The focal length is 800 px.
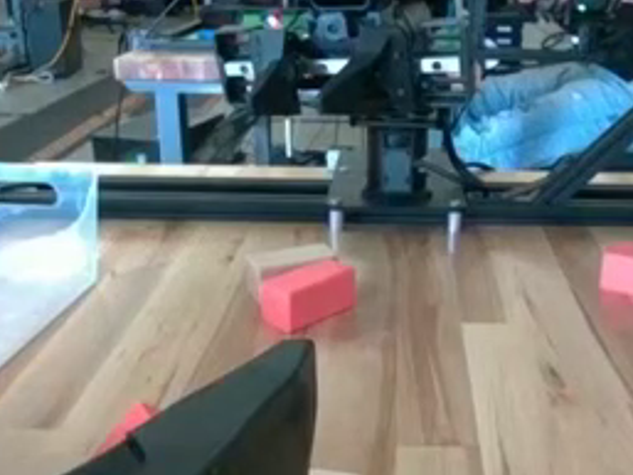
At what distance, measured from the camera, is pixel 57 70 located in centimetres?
436.1

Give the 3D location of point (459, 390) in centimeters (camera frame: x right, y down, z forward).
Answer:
(8.6, 9.1, 46.8)

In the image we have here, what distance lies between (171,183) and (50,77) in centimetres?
384.1

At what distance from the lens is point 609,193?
2.500ft

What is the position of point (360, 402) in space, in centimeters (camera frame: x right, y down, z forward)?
(2.7, 9.5, 46.3)

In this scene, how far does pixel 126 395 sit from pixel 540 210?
0.422 m

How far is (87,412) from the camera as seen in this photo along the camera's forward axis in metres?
0.466

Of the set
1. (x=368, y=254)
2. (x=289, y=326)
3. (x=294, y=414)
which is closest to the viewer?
(x=294, y=414)

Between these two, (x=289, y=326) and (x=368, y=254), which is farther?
(x=368, y=254)

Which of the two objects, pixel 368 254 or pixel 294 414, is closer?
pixel 294 414

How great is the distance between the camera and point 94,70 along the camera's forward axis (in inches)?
171.78

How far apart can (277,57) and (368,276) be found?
18.2cm

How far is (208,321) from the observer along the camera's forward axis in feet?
1.865

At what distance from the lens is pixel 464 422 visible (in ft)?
1.434

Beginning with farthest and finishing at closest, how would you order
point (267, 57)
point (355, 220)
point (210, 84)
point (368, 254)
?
point (210, 84)
point (355, 220)
point (368, 254)
point (267, 57)

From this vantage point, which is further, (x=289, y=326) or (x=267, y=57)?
(x=267, y=57)

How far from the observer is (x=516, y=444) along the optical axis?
0.414m

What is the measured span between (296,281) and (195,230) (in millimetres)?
212

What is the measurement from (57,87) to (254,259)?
3912 mm

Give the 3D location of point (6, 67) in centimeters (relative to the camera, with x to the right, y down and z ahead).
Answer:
(-158.2, -88.2, 444.1)

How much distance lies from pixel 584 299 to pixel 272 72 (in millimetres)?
290

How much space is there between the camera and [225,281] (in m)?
0.633

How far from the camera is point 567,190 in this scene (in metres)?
0.733
